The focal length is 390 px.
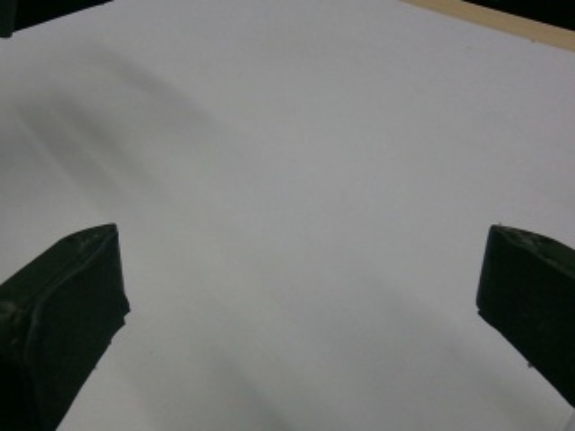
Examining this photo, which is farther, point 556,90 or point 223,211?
point 556,90

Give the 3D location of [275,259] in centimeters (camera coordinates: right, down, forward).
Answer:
(-0.7, 2.4, 21.4)

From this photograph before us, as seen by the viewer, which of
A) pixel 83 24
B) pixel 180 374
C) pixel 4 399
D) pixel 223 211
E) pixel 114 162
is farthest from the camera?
pixel 83 24

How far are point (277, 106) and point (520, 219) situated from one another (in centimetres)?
18.4

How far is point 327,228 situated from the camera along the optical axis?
22.8 cm

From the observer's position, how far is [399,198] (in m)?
0.24

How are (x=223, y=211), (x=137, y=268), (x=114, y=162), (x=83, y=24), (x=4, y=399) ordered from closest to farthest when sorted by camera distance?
(x=4, y=399) → (x=137, y=268) → (x=223, y=211) → (x=114, y=162) → (x=83, y=24)

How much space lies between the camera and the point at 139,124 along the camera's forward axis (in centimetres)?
29.6

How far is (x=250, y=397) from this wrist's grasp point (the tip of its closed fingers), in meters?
0.09

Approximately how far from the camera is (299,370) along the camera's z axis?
6.86 inches

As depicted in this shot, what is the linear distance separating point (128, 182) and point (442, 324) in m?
0.20

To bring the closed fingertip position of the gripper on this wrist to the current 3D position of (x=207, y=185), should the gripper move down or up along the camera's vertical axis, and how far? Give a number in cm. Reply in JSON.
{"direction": "up", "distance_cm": 2.8}

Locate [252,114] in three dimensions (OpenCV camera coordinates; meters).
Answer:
(-0.028, -0.079, 0.304)

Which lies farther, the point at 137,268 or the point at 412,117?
the point at 412,117

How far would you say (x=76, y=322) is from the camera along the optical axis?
2.61 inches

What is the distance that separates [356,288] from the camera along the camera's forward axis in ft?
0.66

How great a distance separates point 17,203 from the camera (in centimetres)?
24.0

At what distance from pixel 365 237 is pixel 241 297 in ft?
0.26

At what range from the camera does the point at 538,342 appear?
0.261ft

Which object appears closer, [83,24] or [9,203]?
[9,203]

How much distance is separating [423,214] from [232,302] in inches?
4.83

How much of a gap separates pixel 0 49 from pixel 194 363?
0.40 m

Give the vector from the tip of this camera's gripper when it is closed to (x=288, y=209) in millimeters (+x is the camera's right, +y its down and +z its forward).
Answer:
(-2, -12, 125)

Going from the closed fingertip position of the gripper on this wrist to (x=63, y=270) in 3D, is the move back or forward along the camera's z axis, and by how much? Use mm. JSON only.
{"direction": "back", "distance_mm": 47}

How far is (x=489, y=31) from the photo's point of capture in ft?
1.28

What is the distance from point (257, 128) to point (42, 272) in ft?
0.79

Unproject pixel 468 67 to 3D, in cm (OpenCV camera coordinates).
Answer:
(15.6, -12.8, 34.6)
